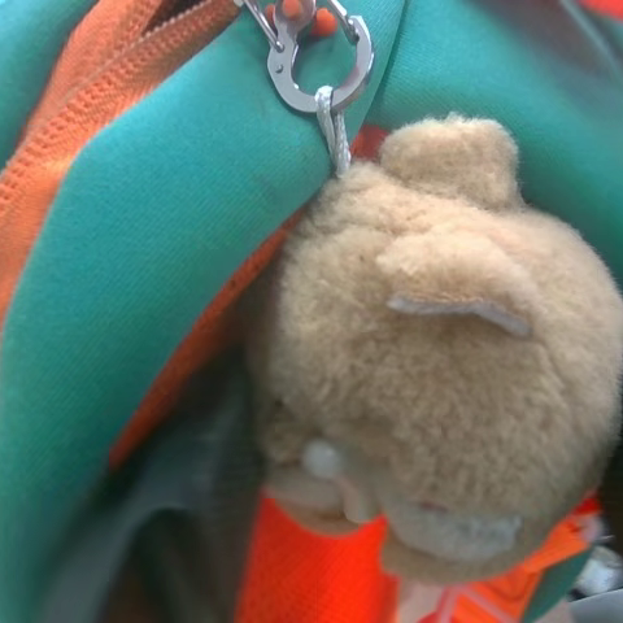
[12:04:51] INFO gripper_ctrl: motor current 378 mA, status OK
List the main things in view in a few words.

Plush toy, metal clip, cord loop, colored fabric

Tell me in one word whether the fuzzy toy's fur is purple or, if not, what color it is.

Tan

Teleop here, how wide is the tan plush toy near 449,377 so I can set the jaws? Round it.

Approximately 0.06 metres.

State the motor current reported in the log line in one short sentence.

The motor current is 378 mA.

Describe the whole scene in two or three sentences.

A fuzzy tan plush toy hangs from a metal clip by a pale cord loop. Behind it are folds of teal fabric with orange parts, and bright red-orange material shows below. The view is close up and somewhat blurry.

